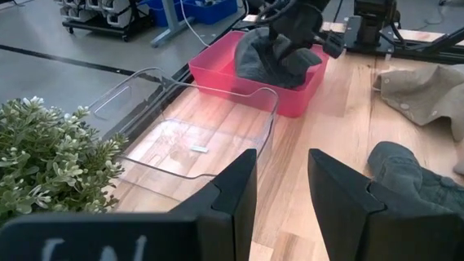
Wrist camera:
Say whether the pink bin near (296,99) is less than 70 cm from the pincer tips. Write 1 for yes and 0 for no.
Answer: 1
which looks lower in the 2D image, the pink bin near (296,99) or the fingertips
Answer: the fingertips
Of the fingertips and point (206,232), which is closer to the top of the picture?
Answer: the fingertips
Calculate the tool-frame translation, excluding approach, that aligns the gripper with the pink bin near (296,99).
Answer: right by 5.3 cm, down by 7.4 cm
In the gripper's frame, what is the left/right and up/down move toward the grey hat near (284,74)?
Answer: right by 3.4 cm, down by 4.0 cm
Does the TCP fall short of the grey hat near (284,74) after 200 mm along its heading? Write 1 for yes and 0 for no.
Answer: 1
